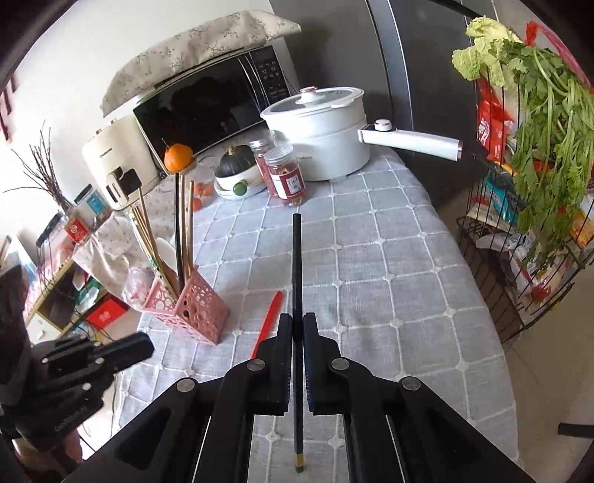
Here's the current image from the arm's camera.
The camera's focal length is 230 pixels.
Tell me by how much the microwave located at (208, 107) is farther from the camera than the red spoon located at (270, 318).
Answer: approx. 0.20 metres
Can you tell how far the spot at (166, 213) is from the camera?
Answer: approx. 0.69 metres
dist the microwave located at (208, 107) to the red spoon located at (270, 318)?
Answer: approx. 0.61 metres
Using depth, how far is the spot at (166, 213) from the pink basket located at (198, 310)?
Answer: approx. 0.57 metres
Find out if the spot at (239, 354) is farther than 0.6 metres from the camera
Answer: no
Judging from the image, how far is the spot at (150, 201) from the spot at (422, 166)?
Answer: approx. 0.88 metres
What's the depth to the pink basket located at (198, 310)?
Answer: approx. 0.28 metres
